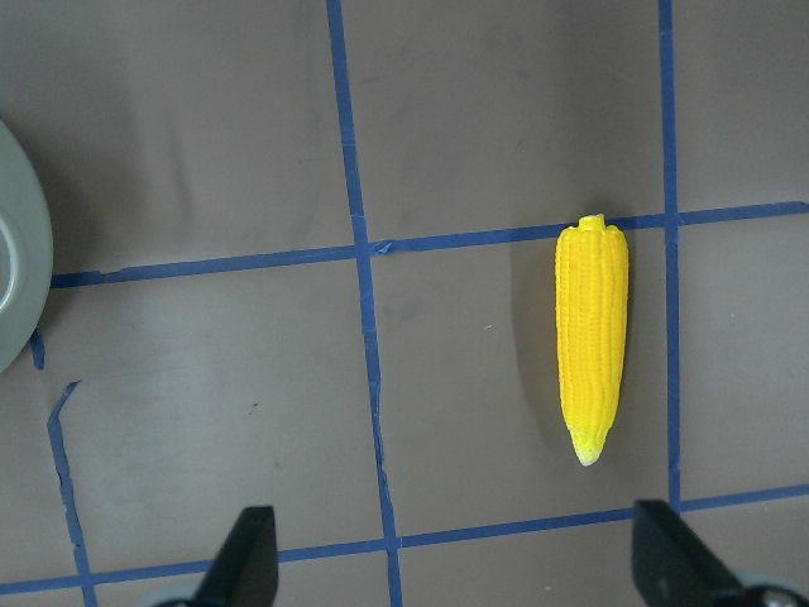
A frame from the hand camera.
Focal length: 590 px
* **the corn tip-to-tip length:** 0.189m
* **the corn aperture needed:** 0.046m
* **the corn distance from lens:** 0.406m
